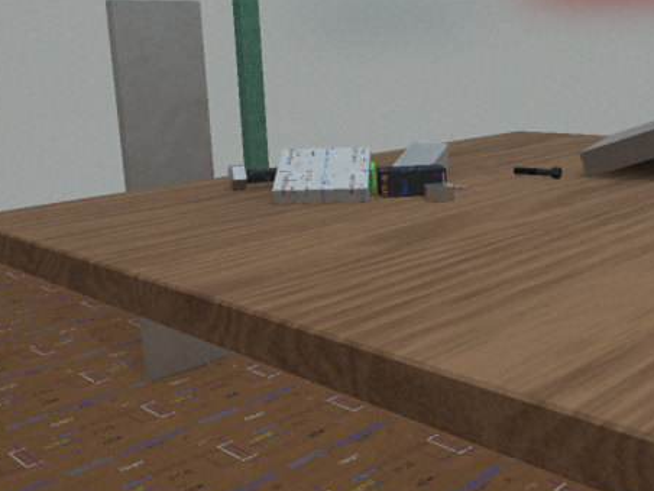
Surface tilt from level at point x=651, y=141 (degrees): 90
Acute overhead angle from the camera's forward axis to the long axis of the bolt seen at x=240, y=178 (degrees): 73
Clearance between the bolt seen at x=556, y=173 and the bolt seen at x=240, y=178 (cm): 24.2
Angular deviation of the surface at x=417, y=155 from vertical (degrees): 67
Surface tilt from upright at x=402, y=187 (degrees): 0
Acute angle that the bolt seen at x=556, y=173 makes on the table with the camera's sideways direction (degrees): 36
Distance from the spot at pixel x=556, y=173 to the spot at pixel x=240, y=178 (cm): 32.6
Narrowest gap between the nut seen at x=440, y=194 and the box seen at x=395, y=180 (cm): 1.1
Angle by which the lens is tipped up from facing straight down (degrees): 77
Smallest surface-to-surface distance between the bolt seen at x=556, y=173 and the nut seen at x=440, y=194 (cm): 14.1
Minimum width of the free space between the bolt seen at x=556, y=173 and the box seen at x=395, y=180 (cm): 10.9
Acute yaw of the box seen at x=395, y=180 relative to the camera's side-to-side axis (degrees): 4
